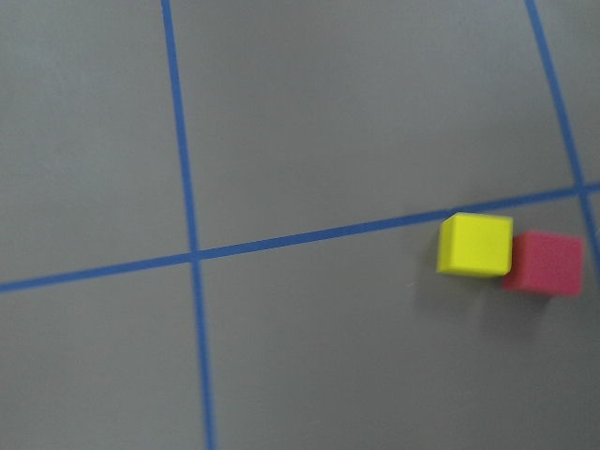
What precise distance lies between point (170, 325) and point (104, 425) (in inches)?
4.64

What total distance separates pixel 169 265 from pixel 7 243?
7.25 inches

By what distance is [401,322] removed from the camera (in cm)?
43.5

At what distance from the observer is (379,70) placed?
1.567 ft

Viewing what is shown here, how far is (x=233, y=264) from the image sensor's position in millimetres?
456

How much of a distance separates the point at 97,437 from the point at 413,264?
365mm

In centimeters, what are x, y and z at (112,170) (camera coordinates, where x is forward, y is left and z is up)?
(48.0, 20.7, 6.3)

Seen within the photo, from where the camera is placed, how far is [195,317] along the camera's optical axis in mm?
450

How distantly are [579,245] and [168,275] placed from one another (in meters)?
0.397

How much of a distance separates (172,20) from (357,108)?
241 mm

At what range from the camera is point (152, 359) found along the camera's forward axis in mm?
446

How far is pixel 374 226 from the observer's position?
1.482 ft

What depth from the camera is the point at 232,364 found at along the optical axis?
44.0cm

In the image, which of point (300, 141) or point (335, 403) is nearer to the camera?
point (335, 403)

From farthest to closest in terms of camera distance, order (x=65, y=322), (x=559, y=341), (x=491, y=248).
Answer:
(x=65, y=322) → (x=559, y=341) → (x=491, y=248)

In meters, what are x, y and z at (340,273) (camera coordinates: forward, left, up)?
(0.447, -0.042, -0.048)

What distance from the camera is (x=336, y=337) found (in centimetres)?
43.7

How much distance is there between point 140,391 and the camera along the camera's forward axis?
1.451 feet

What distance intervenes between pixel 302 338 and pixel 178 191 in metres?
0.205

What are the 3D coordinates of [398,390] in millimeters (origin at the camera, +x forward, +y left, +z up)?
(426, -97, -160)

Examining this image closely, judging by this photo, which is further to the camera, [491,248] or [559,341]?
[559,341]

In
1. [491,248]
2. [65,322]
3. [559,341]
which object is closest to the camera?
[491,248]

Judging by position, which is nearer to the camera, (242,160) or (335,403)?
(335,403)
